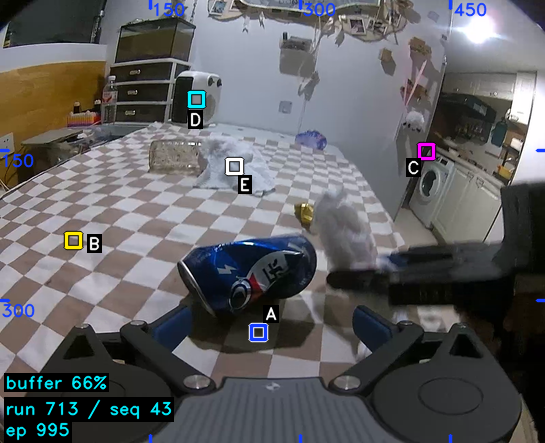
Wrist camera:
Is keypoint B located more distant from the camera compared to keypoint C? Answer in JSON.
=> {"result": false}
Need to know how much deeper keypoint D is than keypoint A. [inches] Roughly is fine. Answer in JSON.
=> {"result_in": 22}
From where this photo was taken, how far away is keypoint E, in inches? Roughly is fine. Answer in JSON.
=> {"result_in": 17}
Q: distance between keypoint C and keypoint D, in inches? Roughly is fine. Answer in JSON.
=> {"result_in": 119}
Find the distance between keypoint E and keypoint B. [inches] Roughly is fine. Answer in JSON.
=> {"result_in": 11}
